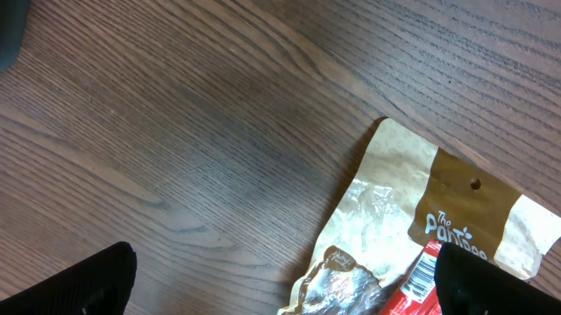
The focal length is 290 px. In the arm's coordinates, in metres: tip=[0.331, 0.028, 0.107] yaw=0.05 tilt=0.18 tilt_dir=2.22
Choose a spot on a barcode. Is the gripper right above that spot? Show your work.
Barcode: pixel (417, 287)
Going straight down, the gripper lands at: (297, 156)
Gap right in the picture ≈ 0.083 m
Gap up in the picture ≈ -0.074 m
Picture right, in the arm's axes = (cos(yaw), sin(yaw)) = (cos(0.05), sin(0.05)) = (0.999, 0.050)
Picture up, in the arm's axes = (-sin(yaw), cos(yaw)) = (-0.050, 0.999)
Move = gap right · picture right + gap up · picture up = 0.083 · (0.999, 0.050) + (-0.074) · (-0.050, 0.999) = (0.087, -0.070) m
New position = tip + move = (0.331, 0.028) + (0.087, -0.070) = (0.418, -0.042) m
Length of the move = √(0.087² + (-0.070)²) = 0.112 m
Lined up (within 0.02 m)? 0.112 ≥ 0.02, so no
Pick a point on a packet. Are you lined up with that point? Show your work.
Packet: pixel (422, 197)
Going straight down, the gripper lands at: (297, 156)
Gap right in the picture ≈ 0.085 m
Gap up in the picture ≈ -0.020 m
Picture right, in the arm's axes = (cos(yaw), sin(yaw)) = (cos(0.05), sin(0.05)) = (0.999, 0.050)
Picture up, in the arm's axes = (-sin(yaw), cos(yaw)) = (-0.050, 0.999)
Move = gap right · picture right + gap up · picture up = 0.085 · (0.999, 0.050) + (-0.020) · (-0.050, 0.999) = (0.086, -0.016) m
New position = tip + move = (0.331, 0.028) + (0.086, -0.016) = (0.417, 0.012) m
Length of the move = √(0.086² + (-0.016)²) = 0.087 m
Lined up (within 0.02 m)? 0.087 ≥ 0.02, so no
